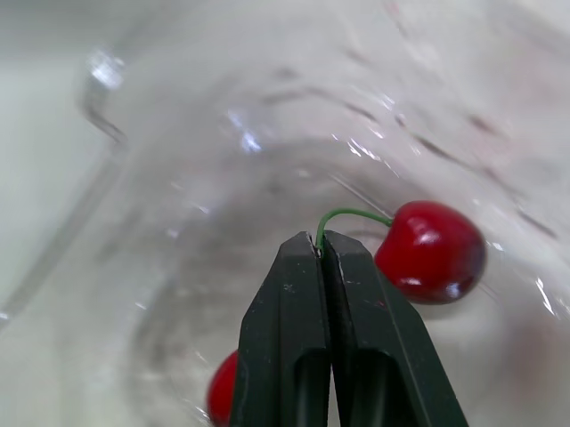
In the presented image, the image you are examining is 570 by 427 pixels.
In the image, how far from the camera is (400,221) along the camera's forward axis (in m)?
0.112

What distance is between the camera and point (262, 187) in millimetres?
142

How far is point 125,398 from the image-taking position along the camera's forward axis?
138 mm

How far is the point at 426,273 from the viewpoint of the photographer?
0.337 ft

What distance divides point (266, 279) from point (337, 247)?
0.019 m

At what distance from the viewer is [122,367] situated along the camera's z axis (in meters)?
0.139

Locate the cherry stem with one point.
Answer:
(353, 212)

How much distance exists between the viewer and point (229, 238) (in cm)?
14.2

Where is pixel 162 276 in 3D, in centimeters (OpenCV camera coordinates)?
(-4.9, 2.4, 14.1)

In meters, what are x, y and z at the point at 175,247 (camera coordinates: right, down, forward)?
(-0.044, 0.013, 0.141)

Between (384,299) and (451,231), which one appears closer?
(384,299)

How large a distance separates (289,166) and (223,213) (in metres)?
0.032

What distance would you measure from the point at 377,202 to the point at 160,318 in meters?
0.097

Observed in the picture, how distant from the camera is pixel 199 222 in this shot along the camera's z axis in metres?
0.141

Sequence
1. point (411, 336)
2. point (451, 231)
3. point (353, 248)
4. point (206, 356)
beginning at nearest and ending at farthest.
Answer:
point (411, 336) < point (353, 248) < point (451, 231) < point (206, 356)

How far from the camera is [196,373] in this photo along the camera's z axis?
0.451 feet

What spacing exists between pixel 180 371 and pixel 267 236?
6.4cm

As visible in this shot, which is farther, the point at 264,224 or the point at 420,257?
the point at 264,224
